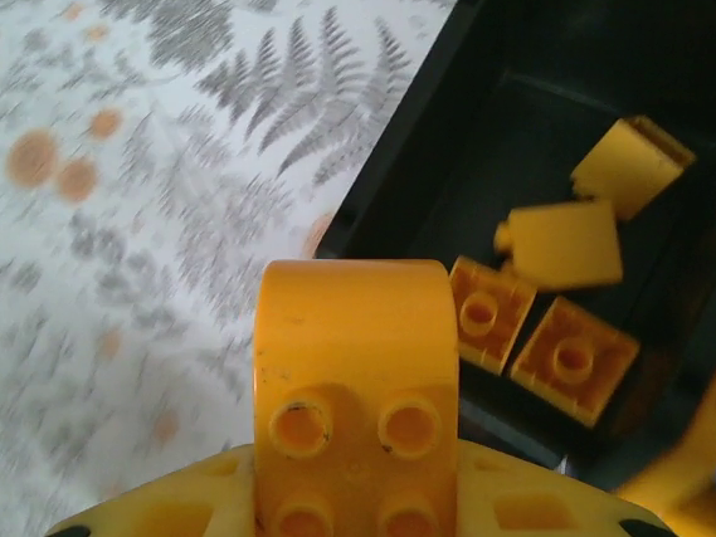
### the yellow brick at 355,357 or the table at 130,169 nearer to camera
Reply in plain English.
The yellow brick.

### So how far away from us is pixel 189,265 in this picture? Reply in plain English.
The camera is 0.266 meters from pixel 189,265.

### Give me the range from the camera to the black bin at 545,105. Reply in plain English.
0.239 meters.

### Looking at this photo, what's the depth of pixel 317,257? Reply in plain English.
It's about 0.168 meters away.

